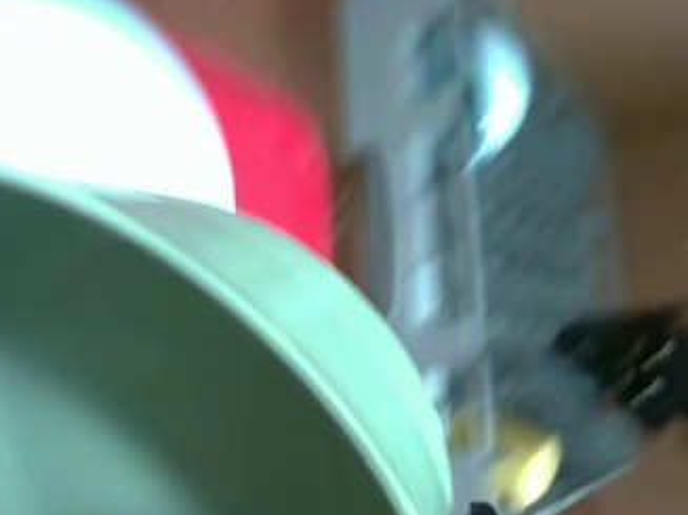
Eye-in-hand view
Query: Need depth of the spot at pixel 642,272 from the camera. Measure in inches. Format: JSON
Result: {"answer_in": 37.7}
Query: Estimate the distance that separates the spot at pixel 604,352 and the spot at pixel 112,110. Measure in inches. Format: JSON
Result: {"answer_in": 11.4}
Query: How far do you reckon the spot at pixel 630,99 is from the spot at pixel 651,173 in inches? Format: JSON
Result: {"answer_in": 5.2}
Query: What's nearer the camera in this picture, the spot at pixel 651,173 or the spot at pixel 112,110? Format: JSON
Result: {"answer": "spot at pixel 112,110"}
